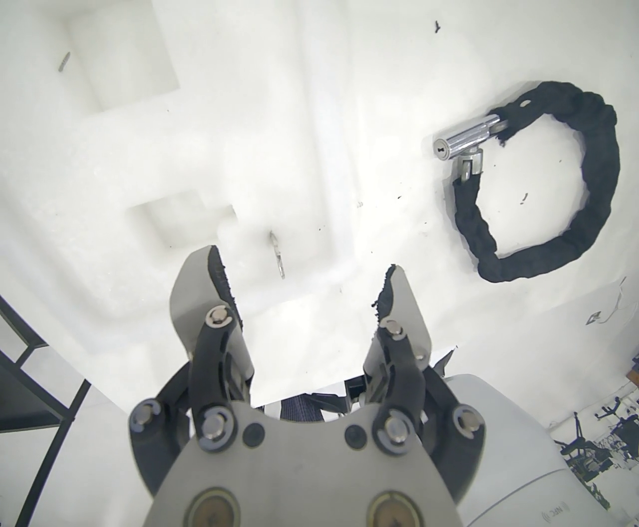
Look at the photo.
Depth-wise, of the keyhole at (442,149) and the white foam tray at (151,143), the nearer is the white foam tray.
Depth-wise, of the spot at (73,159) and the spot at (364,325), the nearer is the spot at (73,159).
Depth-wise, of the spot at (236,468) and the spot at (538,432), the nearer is the spot at (236,468).
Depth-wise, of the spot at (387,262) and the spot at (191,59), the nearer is the spot at (191,59).
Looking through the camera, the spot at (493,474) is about 30.2 cm away.
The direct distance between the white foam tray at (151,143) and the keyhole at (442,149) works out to 19.5 cm.
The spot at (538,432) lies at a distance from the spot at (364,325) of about 35.9 cm.
